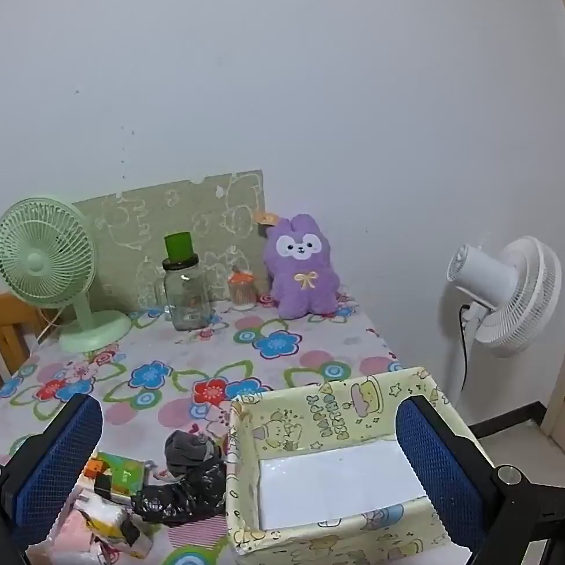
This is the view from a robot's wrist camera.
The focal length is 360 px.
Tapping the green lid near column 178, row 243 on its left edge sends it which way, toward the centre or away from the centre of the image?
Answer: Toward the centre
After a horizontal flip of the image, would the white floor fan near column 515, row 287 sit on the right side of the green desk fan near column 43, row 240?
Answer: No
A speaker who always confuses left and right asks for 'the left one' of the green desk fan near column 43, row 240 and the green lid near column 178, row 243 in this picture. Which do they actually want, the green lid near column 178, row 243 or the green desk fan near column 43, row 240?
Answer: The green lid
In a per-half count of items, which half's total, left or right, does the white floor fan near column 515, row 287 add to?
Answer: Right
